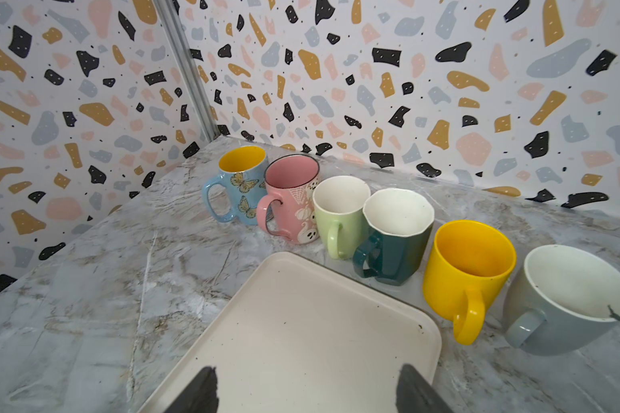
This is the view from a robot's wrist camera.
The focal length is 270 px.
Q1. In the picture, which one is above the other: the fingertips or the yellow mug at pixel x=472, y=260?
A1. the yellow mug at pixel x=472, y=260

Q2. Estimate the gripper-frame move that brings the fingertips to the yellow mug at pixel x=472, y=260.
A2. 215 millimetres right, 106 millimetres down and 227 millimetres forward

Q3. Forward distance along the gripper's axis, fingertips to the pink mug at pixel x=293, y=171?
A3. about 379 millimetres

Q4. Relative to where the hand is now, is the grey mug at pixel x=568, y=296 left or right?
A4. right

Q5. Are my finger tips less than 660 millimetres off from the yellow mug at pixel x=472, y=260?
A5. yep

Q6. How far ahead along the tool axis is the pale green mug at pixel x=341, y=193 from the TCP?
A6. about 334 millimetres

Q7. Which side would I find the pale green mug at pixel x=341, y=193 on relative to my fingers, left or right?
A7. right

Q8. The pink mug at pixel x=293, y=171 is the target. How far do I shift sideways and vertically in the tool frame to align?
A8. 18 millimetres left and 41 millimetres down

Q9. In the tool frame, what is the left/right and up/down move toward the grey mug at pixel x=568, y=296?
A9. 274 millimetres right and 101 millimetres down

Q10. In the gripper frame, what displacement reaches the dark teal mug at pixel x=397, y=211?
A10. 127 millimetres right, 63 millimetres down and 274 millimetres forward

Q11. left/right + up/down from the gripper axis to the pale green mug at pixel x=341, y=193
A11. 58 millimetres right and 61 millimetres down

